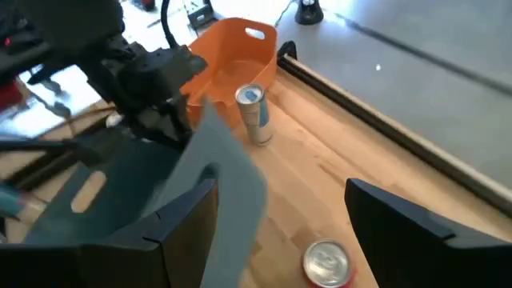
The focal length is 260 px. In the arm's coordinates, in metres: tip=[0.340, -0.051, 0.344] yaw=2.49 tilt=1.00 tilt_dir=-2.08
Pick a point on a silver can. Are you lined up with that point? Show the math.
Silver can: pixel (252, 112)
Spot straight below the gripper: (313, 279)
Gap right in the image ≈ -0.080 m
Gap up in the image ≈ 0.276 m
Image right, in the arm's axes = (cos(yaw), sin(yaw)) = (cos(2.49), sin(2.49)) = (-0.795, 0.606)
Image up, in the arm's axes = (-sin(yaw), cos(yaw)) = (-0.606, -0.795)
Move = gap right × image right + gap up × image up = -0.080 × (-0.795, 0.606) + 0.276 × (-0.606, -0.795) = (-0.104, -0.268) m
New position = tip + move = (0.340, -0.051) + (-0.104, -0.268) = (0.236, -0.319) m
Length of the move = √((-0.104)² + (-0.268)²) = 0.287 m
Lined up (within 0.02 m)? 0.287 ≥ 0.02, so no
